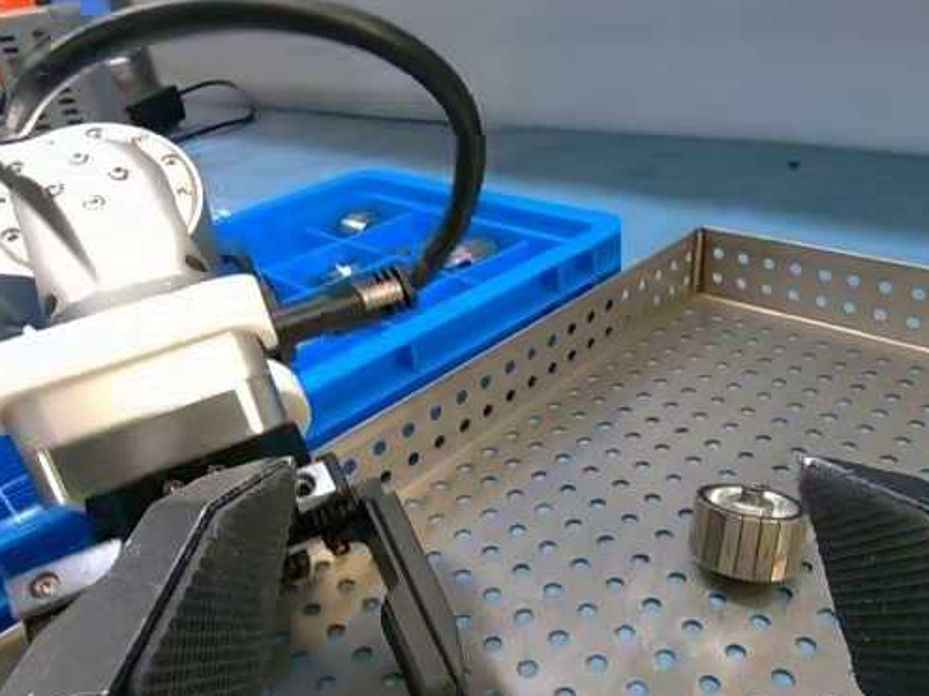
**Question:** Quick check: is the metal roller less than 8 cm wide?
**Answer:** yes

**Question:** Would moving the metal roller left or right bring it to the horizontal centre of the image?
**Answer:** left

